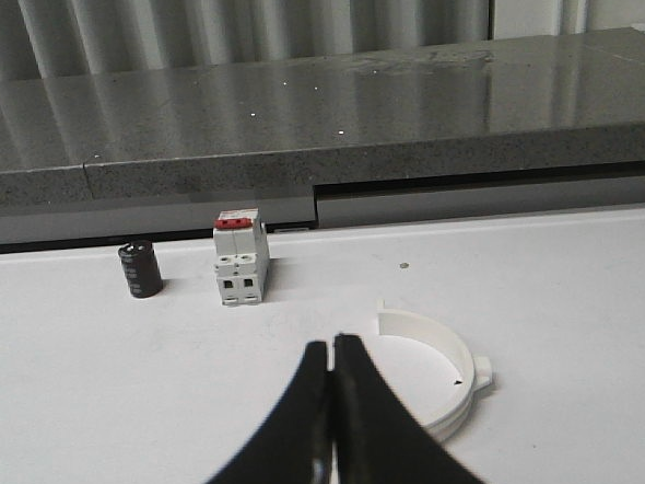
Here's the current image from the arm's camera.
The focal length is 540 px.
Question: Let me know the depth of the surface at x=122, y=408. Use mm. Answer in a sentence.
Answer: The surface at x=122, y=408 lies at roughly 378 mm from the camera.

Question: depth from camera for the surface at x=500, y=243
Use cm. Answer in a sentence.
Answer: From the viewpoint of this photo, the surface at x=500, y=243 is 53.3 cm away.

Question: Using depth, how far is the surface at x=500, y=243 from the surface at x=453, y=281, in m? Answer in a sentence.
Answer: Going straight from the surface at x=500, y=243 to the surface at x=453, y=281 covers 0.087 m.

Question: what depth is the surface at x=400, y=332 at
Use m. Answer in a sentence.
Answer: The surface at x=400, y=332 sits 0.417 m from the camera.

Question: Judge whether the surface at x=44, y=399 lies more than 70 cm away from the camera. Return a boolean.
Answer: False

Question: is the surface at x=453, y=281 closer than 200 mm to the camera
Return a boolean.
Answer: False

